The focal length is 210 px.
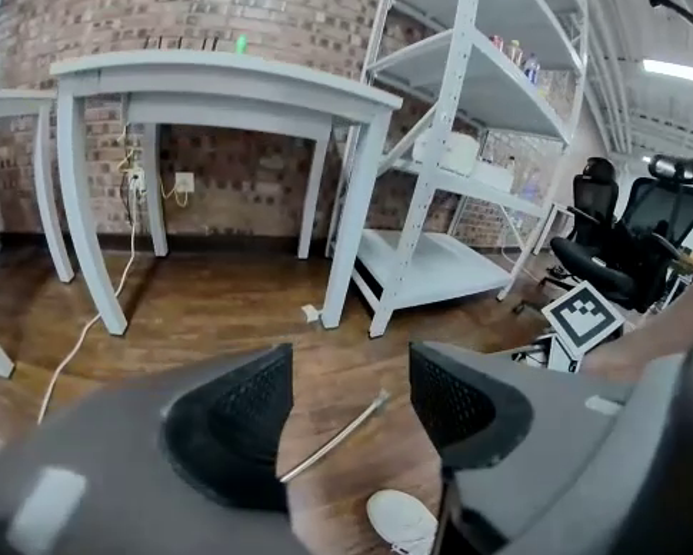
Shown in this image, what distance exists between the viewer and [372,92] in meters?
0.355

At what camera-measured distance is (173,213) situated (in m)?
0.835

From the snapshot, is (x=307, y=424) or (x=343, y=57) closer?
(x=307, y=424)

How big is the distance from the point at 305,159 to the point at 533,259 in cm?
290.6

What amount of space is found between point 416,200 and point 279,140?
0.701 meters

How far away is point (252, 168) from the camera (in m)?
0.853

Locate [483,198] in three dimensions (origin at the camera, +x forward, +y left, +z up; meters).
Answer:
(0.611, -0.460, 0.253)

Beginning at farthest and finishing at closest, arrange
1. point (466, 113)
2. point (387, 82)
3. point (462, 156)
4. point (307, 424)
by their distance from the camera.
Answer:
point (466, 113)
point (387, 82)
point (462, 156)
point (307, 424)

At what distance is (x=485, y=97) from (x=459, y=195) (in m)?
0.844

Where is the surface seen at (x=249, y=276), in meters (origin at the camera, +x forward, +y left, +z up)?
(0.929, 0.435, -0.005)

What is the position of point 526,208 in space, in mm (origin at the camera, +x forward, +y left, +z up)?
(753, -803, 281)

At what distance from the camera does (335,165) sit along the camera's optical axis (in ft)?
3.204

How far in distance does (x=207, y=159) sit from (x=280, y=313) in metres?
0.736

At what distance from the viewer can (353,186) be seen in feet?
1.702

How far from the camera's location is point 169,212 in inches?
32.34

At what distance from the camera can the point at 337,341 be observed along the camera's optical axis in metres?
0.750

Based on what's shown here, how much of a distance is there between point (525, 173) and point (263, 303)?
2.444 m

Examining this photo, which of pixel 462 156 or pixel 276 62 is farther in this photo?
pixel 462 156

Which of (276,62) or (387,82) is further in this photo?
(387,82)

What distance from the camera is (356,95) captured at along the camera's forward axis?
35.5 cm

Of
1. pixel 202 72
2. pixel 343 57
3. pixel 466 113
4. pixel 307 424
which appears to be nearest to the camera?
pixel 202 72

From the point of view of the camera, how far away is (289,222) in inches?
42.41

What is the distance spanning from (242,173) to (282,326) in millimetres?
692
